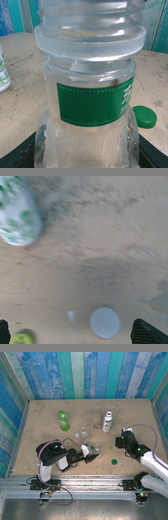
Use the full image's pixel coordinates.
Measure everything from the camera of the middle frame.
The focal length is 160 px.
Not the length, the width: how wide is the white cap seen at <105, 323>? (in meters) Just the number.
0.039
